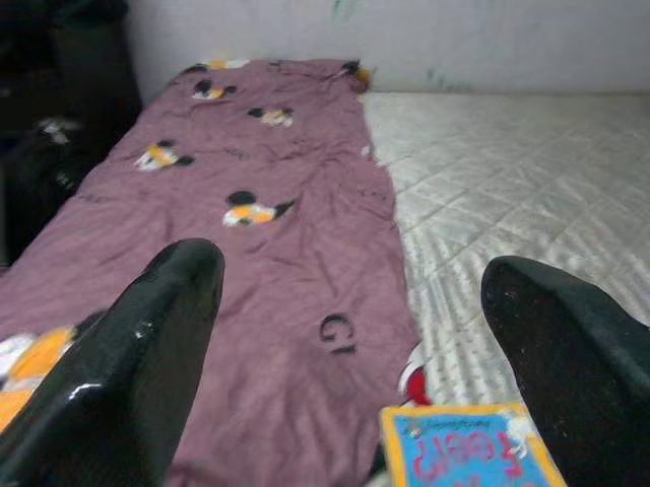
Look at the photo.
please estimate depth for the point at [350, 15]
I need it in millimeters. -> 1249 mm
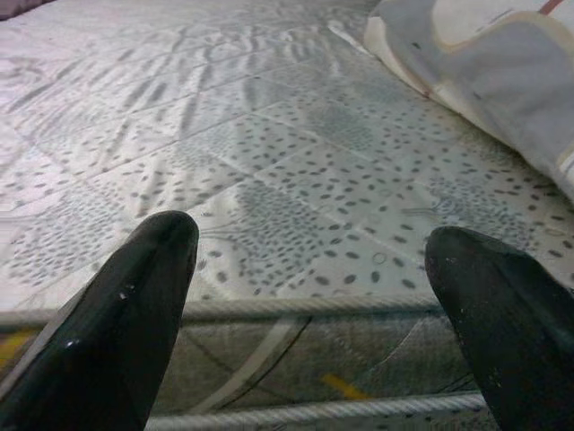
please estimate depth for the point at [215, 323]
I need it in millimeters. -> 202 mm
